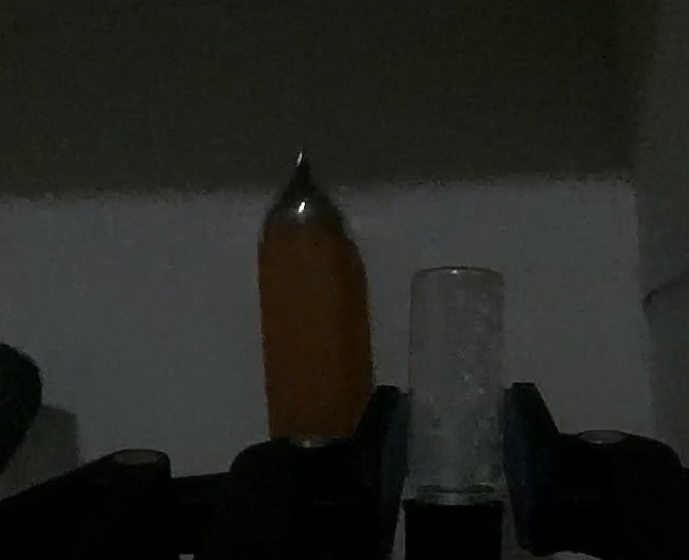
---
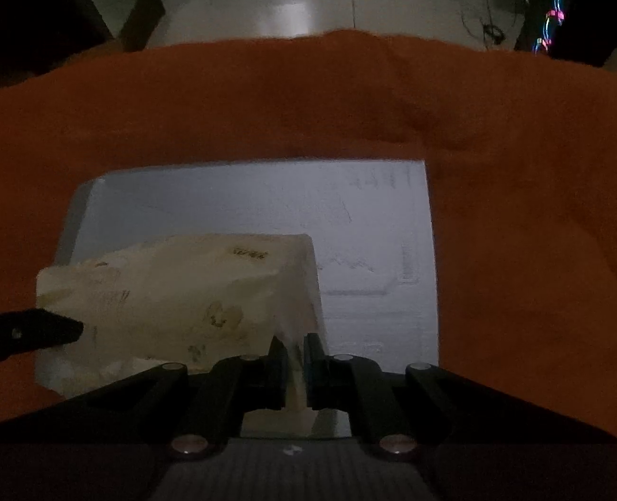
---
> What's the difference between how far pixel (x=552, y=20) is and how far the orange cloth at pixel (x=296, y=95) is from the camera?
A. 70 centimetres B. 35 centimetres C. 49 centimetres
B
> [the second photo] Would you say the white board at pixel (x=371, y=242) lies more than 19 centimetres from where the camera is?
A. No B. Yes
B
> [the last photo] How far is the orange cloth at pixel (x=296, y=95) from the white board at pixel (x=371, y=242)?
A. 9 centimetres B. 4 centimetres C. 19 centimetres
C
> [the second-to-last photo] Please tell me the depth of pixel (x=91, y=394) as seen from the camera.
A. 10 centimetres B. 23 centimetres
B
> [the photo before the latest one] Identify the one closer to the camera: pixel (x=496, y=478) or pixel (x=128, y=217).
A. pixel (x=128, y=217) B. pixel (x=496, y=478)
B
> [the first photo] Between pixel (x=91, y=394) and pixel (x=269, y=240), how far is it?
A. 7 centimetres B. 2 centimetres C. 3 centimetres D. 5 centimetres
A
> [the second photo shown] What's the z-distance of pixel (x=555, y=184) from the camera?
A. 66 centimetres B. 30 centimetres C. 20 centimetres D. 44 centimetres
B
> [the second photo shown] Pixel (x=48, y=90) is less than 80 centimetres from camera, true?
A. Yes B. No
A
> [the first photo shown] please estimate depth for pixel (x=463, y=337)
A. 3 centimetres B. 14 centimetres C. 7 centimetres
B
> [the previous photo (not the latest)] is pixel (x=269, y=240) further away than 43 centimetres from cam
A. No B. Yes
A
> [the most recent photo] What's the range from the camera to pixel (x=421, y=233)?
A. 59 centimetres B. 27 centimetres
B
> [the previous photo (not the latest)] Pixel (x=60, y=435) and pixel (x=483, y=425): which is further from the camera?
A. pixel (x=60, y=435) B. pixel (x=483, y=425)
A
